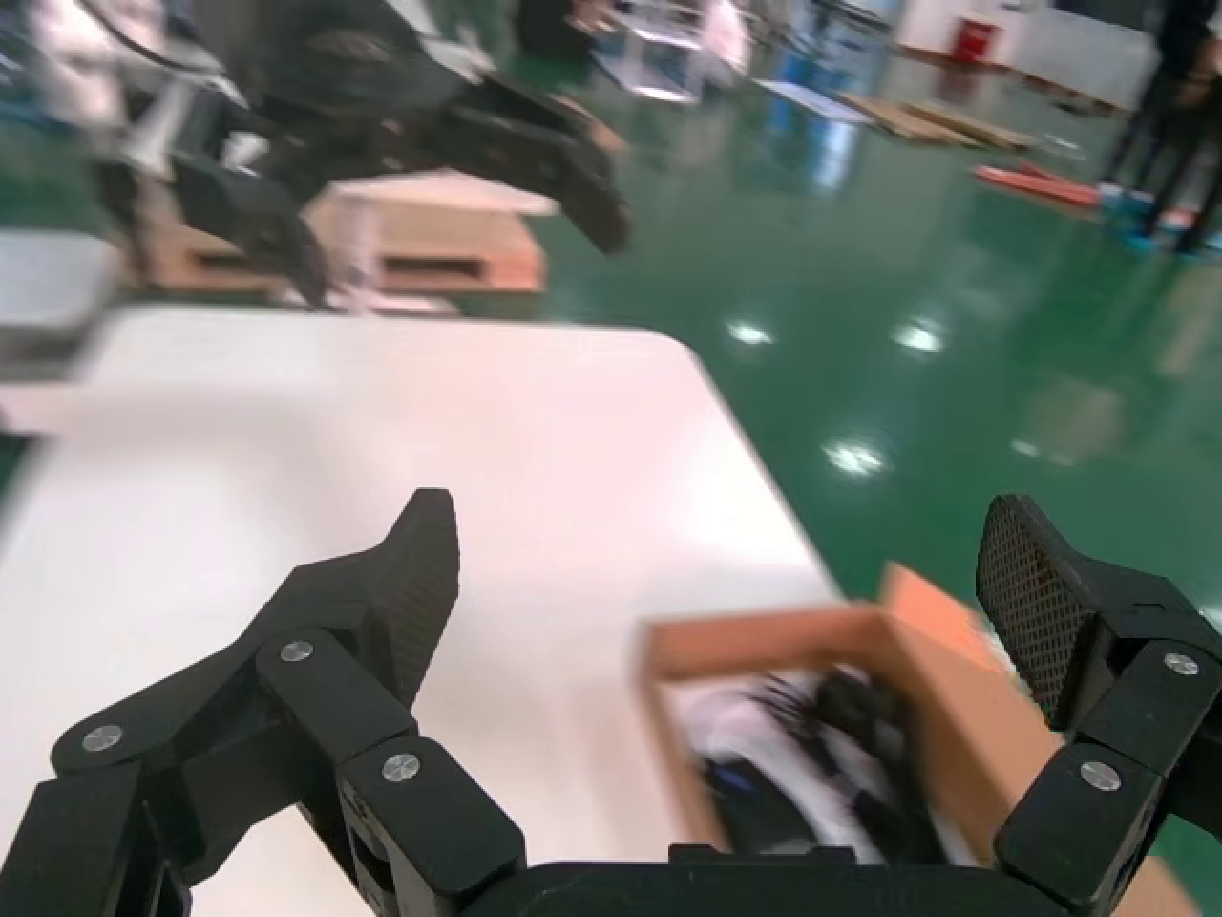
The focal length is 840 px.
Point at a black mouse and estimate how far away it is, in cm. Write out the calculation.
Pixel: (766, 826)
Endpoints: (720, 818), (786, 793)
Span in pixels = √((786 - 720)² + (818 - 793)²) = 71 px
Physical span ≈ 4.3 cm
Depth = focal length · physical span / span in pixels = 840 · 4.3 / 71 = 50.9 cm
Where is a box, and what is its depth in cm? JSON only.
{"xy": [913, 639], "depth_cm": 55.0}
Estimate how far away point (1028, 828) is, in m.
0.07
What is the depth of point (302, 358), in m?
0.80
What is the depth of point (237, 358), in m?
0.79
